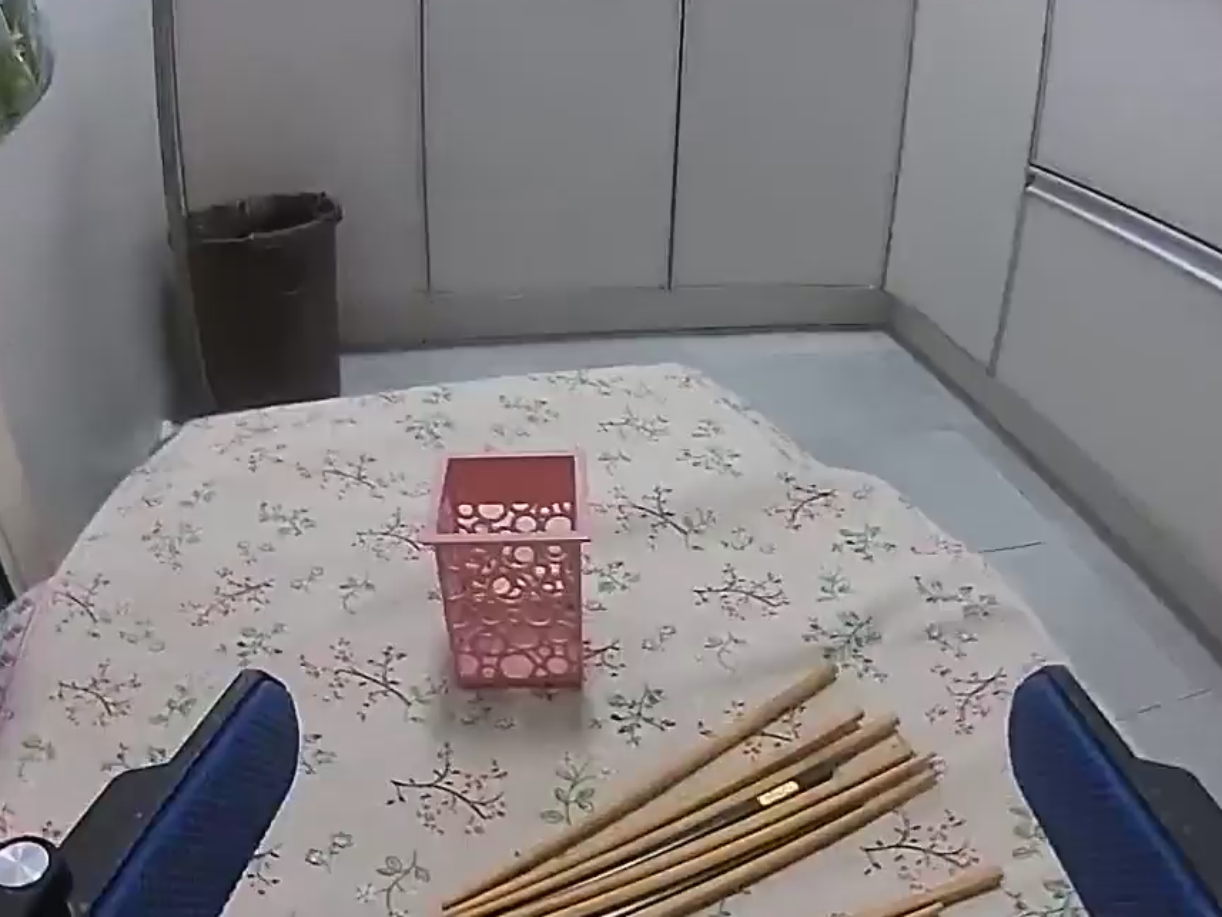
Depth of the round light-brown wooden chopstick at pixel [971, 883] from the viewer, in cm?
33.6 cm, roughly.
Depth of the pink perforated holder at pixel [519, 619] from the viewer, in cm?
43.0 cm, roughly.
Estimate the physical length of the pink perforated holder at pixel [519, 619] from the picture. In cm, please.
close to 12.4 cm
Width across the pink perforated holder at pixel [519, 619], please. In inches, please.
2.7 in, roughly.
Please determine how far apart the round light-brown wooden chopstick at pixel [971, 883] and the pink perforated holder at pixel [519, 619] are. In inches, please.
My estimate is 9.9 in.
